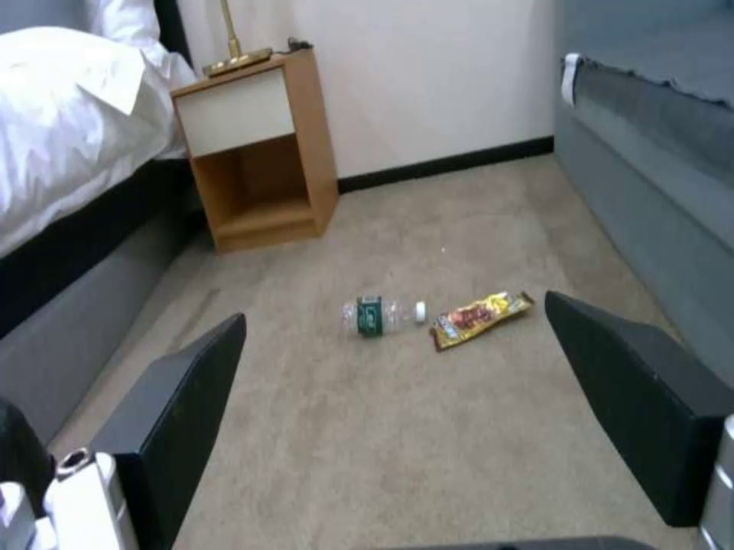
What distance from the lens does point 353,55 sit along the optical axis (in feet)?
4.499

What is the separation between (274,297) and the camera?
1.058m

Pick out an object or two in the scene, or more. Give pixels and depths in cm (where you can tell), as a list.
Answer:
- yellow-brown wrapper [481,318]: 76.8 cm
- clear bottle [382,315]

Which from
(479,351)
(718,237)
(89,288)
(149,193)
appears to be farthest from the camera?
(149,193)

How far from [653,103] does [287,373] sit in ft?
2.497

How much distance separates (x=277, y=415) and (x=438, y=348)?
1.074 ft

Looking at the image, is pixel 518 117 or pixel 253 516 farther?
pixel 518 117

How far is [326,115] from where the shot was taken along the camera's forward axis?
1.449 m

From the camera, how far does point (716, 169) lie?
1.577 ft

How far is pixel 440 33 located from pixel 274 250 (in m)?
0.808

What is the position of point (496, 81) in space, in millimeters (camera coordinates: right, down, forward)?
(463, -507, 1332)

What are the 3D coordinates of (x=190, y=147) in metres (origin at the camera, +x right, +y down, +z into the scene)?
(-0.575, -0.304, 1.231)

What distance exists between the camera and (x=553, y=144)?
1372 millimetres

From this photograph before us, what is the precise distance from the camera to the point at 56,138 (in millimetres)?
833

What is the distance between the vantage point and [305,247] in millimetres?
1254

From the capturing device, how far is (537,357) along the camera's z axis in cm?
67.8

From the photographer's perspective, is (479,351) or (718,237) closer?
(718,237)

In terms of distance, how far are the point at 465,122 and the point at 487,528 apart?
1150mm
